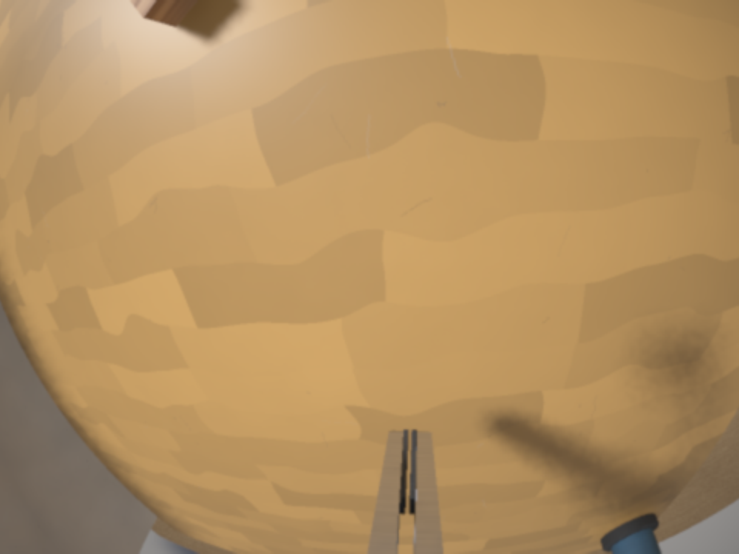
Prompt: Would the point at (618, 371) be more than 9cm from the camera in this shot?
Response: yes

Prompt: Hey, which is nearer the camera, the point at (605, 507) or the point at (518, 188)?
Response: the point at (518, 188)

Prompt: Measure the straight-line distance from the point at (518, 188) to the point at (485, 206).
Response: 1.6cm

Prompt: Is the point at (354, 54) out past 5.1cm from the camera?
Response: yes

Prompt: I'm trying to figure out if the point at (485, 206) or the point at (601, 367) is closer to the camera. Which?
Response: the point at (485, 206)

Prompt: From this vantage point, how far off is the point at (391, 293)?
Response: 14.9cm

